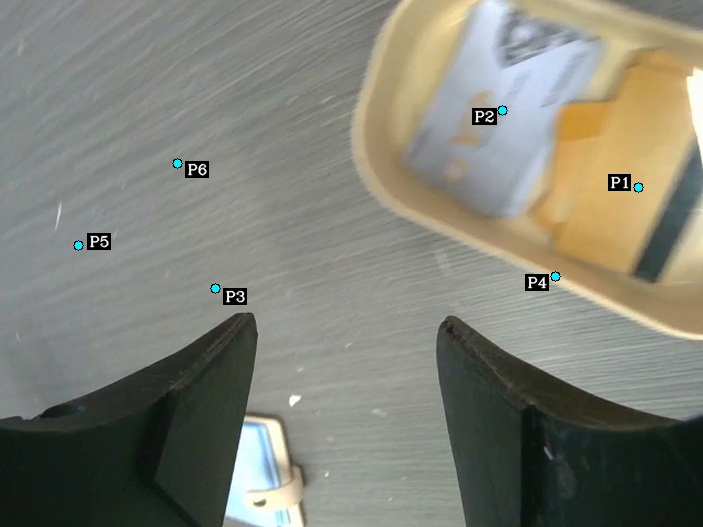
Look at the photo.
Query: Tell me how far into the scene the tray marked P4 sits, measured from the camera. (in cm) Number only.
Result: 20.4
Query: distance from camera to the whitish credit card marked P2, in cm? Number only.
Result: 22.2
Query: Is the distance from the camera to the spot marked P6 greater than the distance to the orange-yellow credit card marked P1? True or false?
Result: True
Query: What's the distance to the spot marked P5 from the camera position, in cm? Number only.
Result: 38.0
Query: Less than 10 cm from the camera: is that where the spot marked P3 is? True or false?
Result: False
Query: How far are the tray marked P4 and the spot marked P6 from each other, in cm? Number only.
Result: 24.4
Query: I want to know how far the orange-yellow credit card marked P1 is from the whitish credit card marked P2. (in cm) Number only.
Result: 6.9
